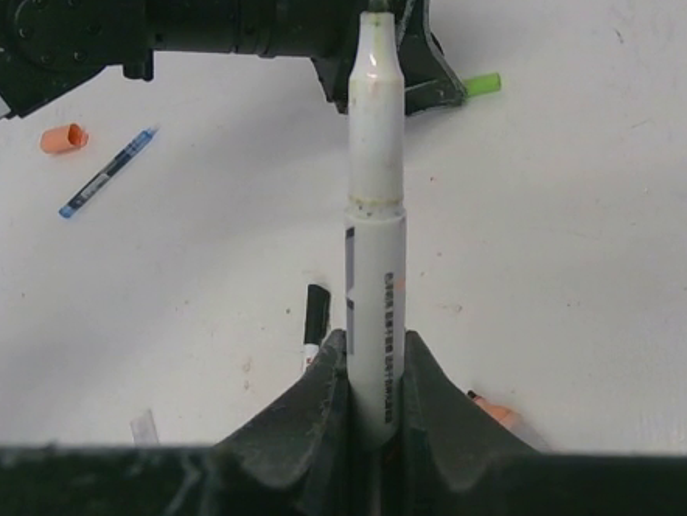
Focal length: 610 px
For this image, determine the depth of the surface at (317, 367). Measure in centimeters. 11.5
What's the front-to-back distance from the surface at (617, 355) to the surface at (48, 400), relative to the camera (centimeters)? 18.3
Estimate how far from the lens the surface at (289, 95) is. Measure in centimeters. 49.8
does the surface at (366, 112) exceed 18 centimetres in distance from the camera nope
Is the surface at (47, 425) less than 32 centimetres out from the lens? nope
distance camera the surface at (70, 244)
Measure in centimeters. 55.6
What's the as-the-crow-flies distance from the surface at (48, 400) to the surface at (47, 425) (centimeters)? 2.0
